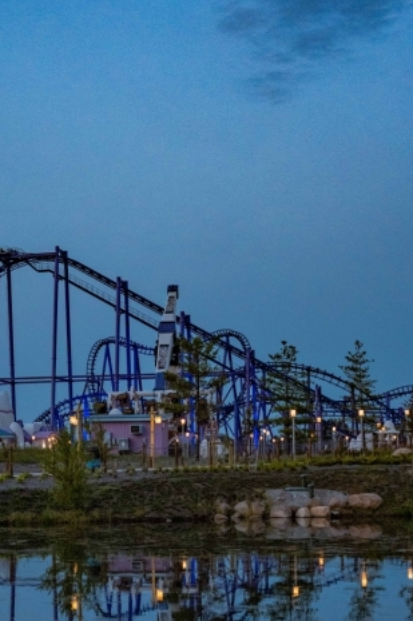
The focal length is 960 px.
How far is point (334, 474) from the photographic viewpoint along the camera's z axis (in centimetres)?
2801

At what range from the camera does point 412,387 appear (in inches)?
2518

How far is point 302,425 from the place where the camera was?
5339 centimetres

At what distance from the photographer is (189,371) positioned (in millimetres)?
38308

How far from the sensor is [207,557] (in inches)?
572

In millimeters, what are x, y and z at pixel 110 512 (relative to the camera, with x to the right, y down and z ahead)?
(-2372, 4994, 23175)

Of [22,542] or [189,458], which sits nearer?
[22,542]

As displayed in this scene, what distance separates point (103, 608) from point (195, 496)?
50.2 ft

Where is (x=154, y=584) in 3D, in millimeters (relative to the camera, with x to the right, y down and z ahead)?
(-649, 3425, 11641)

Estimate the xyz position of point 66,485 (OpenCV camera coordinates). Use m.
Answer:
(-3.27, 4.10, 21.97)

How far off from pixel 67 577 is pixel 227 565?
2403 mm

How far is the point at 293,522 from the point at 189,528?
2941 mm

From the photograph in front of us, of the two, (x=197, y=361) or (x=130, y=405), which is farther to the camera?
(x=130, y=405)

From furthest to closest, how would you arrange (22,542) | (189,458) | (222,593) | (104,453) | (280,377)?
(280,377), (189,458), (104,453), (22,542), (222,593)

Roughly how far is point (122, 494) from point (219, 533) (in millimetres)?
6185

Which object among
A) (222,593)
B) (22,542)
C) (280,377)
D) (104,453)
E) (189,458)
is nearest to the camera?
(222,593)

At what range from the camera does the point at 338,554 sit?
14.7 metres

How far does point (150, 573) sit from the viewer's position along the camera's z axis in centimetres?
1266

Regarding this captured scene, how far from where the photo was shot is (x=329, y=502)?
2376cm

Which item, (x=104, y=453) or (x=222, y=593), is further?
(x=104, y=453)

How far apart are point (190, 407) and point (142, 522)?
698 inches

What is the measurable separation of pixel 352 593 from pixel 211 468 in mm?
20052

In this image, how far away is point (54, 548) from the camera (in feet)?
53.6
